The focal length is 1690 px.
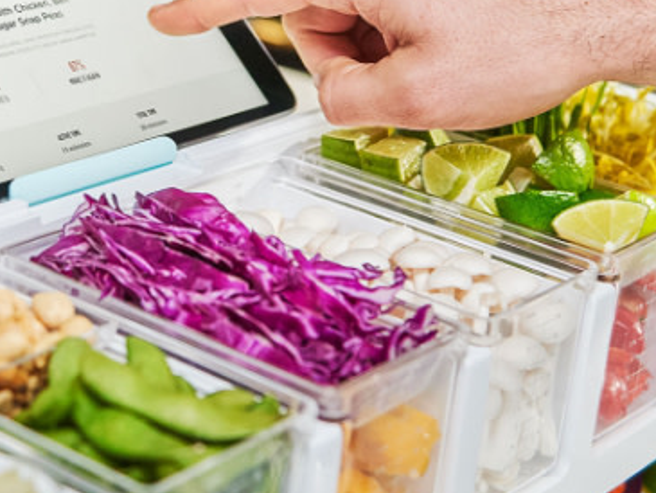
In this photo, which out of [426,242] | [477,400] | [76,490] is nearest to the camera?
[76,490]

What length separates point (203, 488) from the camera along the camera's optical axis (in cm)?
65

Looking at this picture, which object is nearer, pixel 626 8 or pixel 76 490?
pixel 76 490

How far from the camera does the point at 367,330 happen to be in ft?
2.62

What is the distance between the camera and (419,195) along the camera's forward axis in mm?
1000

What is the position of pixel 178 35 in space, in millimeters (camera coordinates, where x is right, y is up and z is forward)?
(-94, 132, 1055)

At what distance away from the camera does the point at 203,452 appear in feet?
2.23

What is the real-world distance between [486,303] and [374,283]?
0.06 m

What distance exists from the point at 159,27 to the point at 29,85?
97 millimetres

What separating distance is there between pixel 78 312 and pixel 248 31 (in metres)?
0.38

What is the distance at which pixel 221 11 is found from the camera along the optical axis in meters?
0.99

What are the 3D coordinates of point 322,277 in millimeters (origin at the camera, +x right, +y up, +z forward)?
(-3, -15, 837)

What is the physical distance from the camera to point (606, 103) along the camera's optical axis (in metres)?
1.16

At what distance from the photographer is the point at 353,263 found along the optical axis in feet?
2.96

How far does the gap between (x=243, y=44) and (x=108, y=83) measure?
142 mm

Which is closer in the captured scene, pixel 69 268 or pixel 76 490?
pixel 76 490

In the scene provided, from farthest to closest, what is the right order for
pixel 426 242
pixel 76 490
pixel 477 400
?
1. pixel 426 242
2. pixel 477 400
3. pixel 76 490

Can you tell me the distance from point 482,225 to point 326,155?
0.45 ft

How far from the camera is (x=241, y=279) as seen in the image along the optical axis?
84 centimetres

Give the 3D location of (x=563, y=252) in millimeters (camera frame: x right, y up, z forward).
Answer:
(125, -3, 918)

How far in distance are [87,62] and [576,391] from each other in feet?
1.18

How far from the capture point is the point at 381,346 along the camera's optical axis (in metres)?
0.78

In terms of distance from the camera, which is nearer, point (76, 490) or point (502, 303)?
point (76, 490)
